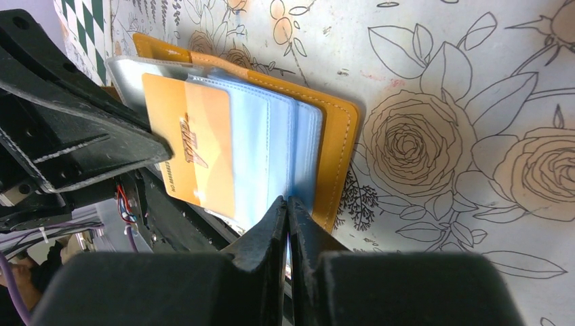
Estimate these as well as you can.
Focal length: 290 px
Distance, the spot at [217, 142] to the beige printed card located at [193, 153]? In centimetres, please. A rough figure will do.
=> roughly 2 centimetres
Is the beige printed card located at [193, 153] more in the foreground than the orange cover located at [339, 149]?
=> no
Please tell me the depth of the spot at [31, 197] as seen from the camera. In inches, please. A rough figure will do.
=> roughly 13 inches
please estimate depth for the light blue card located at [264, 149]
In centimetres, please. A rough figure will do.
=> roughly 14 centimetres
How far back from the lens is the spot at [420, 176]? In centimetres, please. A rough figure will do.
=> roughly 11 centimetres
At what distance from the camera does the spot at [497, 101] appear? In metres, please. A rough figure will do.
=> roughly 0.08 metres
